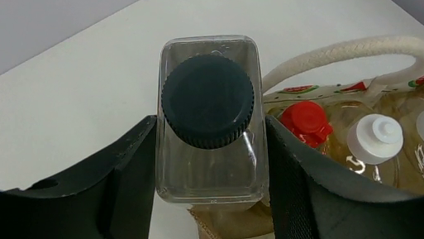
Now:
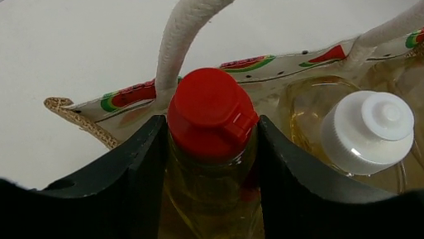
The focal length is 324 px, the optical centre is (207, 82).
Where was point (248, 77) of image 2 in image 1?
[298, 97]
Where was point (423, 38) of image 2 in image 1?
[422, 82]
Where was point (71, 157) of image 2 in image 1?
hidden
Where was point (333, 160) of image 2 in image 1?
[354, 154]
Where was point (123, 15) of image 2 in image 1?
hidden
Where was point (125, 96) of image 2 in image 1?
moved
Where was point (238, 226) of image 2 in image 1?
moved
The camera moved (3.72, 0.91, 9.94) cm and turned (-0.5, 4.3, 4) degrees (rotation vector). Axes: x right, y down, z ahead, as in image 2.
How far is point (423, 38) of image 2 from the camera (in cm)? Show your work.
Match in image 1: (422, 82)
Lens distortion: small
With the camera's turn undone = (422, 82) rotated by (0.5, -4.3, -4) degrees = (388, 66)
Parallax in x = 388 - 423 = -35 px
Pixels from centre = 388 - 207 = 181 px
Depth = (focal length * move right - pixels from centre * move ahead) / parallax = (324 * 3.72 - 181 * 9.94) / (-35) = (1205.28 - 1799.14) / (-35) = -593.86 / (-35) = 17.0 cm
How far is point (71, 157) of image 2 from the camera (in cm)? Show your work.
Match in image 1: hidden, so can't triangulate
Estimated depth ≈ 29.7 cm
